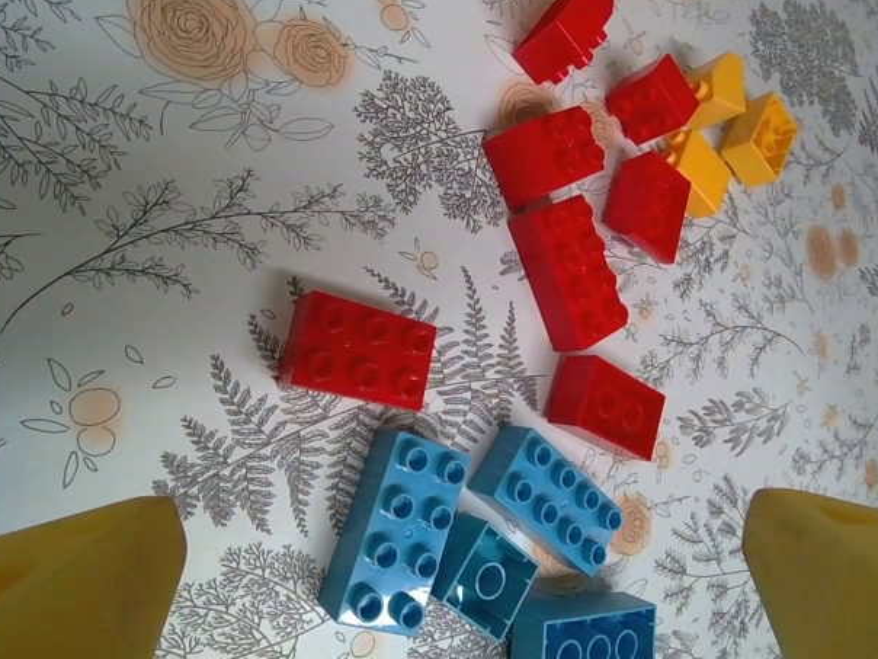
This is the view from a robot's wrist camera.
A bar sliding in from the left side of the image would reach which one last, the light blue lego @ x=484, y=578 or the red lego @ x=352, y=349?
the light blue lego
Spin the picture half a turn in its own plane. Which side of the light blue lego @ x=484, y=578 is the red lego @ x=352, y=349 on then, right or left?
right
